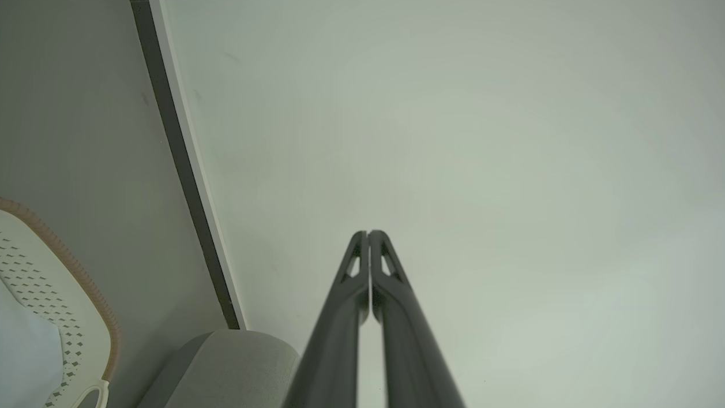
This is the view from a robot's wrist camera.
What's the distance to the spot at pixel (233, 366) from the camera position (cm)? Use a full sentence.
=> The spot at pixel (233, 366) lies at roughly 59.9 cm from the camera.
Which object lies further away from the lens, the spot at pixel (211, 134) or the spot at pixel (513, 15)? Use a full sentence.
=> For the spot at pixel (211, 134) versus the spot at pixel (513, 15), the deeper object is the spot at pixel (211, 134).
What's the distance to the spot at pixel (513, 137) from the camera position (cm)? Use a full sentence.
=> Measured from the camera, the spot at pixel (513, 137) is 63.0 cm away.
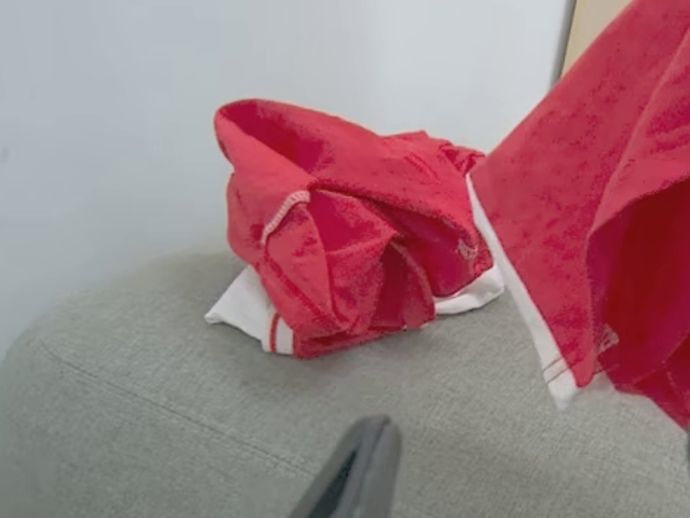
What's the distance to the spot at pixel (323, 214) from the camera position (cm)? Use a full sentence.
=> The spot at pixel (323, 214) lies at roughly 40.7 cm from the camera.
Which object lies further away from the lens, the spot at pixel (61, 140) or the spot at pixel (490, 89)? Use a full sentence.
=> For the spot at pixel (61, 140) versus the spot at pixel (490, 89), the deeper object is the spot at pixel (490, 89).
What's the distance to the spot at pixel (93, 16) from the camera position (cm)? Use a full sentence.
=> Measured from the camera, the spot at pixel (93, 16) is 72.2 cm away.
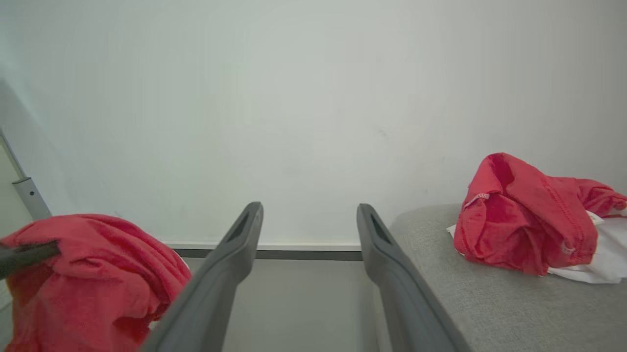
What's the distance to the spot at pixel (400, 95) from the camera position (cm)? Use a full sentence.
=> The spot at pixel (400, 95) lies at roughly 56.7 cm from the camera.
Which object lies further away from the lens, the spot at pixel (401, 225) or the spot at pixel (347, 196)? Use a full sentence.
=> For the spot at pixel (401, 225) versus the spot at pixel (347, 196), the deeper object is the spot at pixel (347, 196).
What's the distance to the spot at pixel (425, 170) from the camera position (cm)? Use a full sentence.
=> Measured from the camera, the spot at pixel (425, 170) is 64.2 cm away.
